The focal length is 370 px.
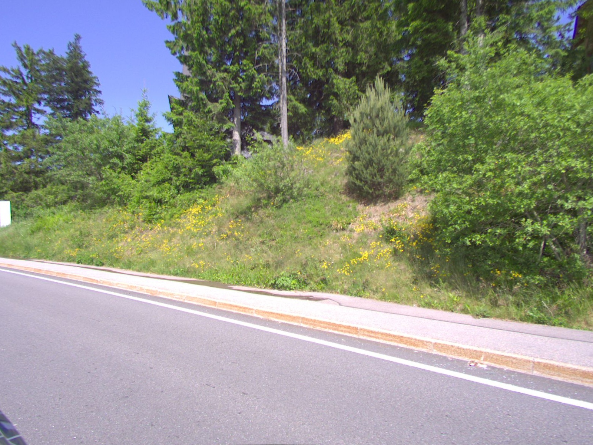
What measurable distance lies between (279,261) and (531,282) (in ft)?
19.0

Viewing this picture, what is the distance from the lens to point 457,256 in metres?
8.43

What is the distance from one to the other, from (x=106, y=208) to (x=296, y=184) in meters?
12.3

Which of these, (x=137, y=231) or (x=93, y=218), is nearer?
(x=137, y=231)

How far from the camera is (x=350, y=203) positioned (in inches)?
492

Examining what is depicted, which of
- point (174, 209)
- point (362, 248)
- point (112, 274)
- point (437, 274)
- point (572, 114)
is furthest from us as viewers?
point (174, 209)

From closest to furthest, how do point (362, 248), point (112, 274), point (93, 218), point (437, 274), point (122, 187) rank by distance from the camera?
point (437, 274)
point (362, 248)
point (112, 274)
point (122, 187)
point (93, 218)

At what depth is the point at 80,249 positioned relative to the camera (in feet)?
56.4

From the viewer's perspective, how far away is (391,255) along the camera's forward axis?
934cm

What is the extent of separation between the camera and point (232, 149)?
19312 millimetres

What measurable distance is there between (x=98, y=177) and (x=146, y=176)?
740 centimetres

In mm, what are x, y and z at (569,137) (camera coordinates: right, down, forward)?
(4288, -1312, 6063)

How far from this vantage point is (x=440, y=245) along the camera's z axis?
7631 millimetres

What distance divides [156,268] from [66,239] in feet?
32.2

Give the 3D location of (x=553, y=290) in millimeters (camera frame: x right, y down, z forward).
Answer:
(4412, 1146, 6618)

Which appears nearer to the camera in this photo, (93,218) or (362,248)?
(362,248)

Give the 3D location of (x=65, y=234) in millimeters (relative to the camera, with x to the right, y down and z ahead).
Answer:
(-13346, 704, 20732)

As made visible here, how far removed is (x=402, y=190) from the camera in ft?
39.6

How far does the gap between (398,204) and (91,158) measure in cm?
1822

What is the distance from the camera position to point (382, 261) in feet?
30.6

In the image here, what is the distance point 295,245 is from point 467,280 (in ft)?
15.8

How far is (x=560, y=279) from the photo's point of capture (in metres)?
7.08
